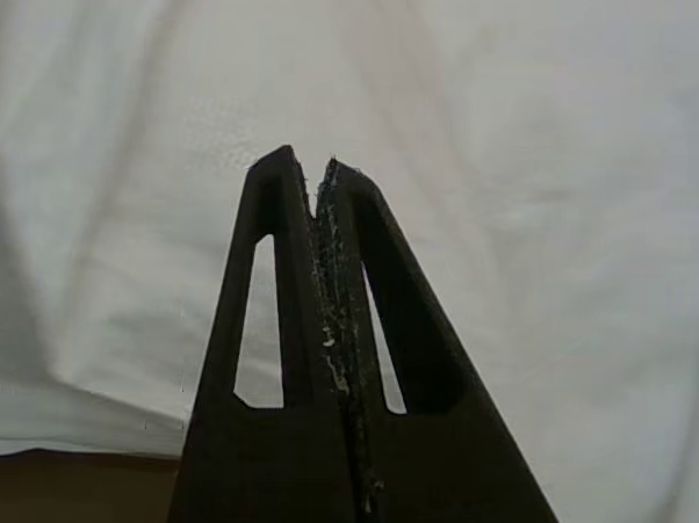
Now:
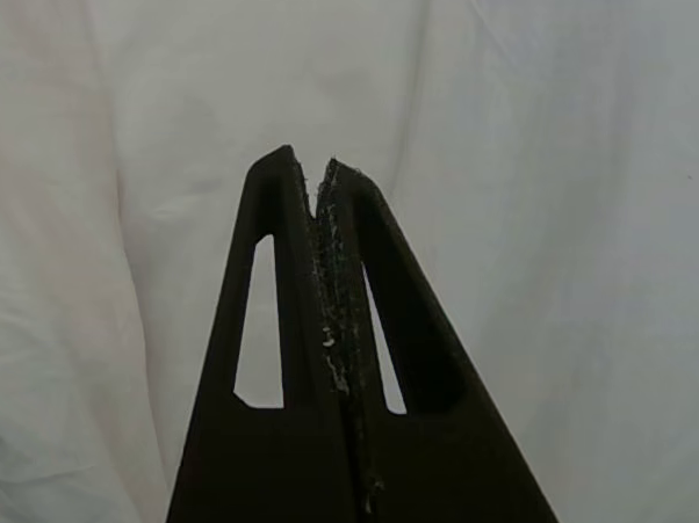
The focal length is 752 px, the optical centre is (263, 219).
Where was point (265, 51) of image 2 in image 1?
[609, 61]
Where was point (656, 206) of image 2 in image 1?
out of view
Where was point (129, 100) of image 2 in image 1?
[474, 108]
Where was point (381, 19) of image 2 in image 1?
out of view
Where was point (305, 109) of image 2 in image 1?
[655, 118]
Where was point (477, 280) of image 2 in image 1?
out of view
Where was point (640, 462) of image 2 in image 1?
out of view
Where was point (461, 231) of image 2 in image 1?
out of view
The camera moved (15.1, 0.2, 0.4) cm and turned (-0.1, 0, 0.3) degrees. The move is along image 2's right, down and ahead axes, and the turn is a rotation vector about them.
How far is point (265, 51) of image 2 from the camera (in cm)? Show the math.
Same point in image 1: (609, 61)
Lens distortion: small
With the camera's turn undone = (609, 61) rotated by (0.1, 0, -0.3) degrees = (608, 58)
Disparity in x = 608 - 265 = 343 px
Pixels from centre = 608 - 263 = 345 px
Depth = (focal length * move right - pixels from centre * move ahead) / disparity = (752 * 15.1 - 345 * 0.4) / 343 = (11355.2 - 138) / 343 = 11217.2 / 343 = 32.7 cm
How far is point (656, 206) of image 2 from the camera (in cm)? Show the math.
Same point in image 1: out of view, so can't triangulate
Depth: about 28.0 cm
